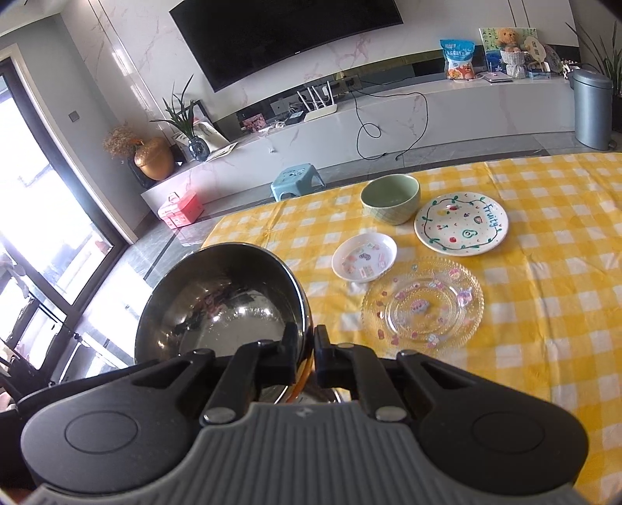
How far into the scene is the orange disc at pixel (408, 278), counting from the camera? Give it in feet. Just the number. Orange disc not found
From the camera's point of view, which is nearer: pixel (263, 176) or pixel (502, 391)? pixel (502, 391)
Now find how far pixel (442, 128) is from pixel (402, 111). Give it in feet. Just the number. 0.7
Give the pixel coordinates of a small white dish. (364, 256)
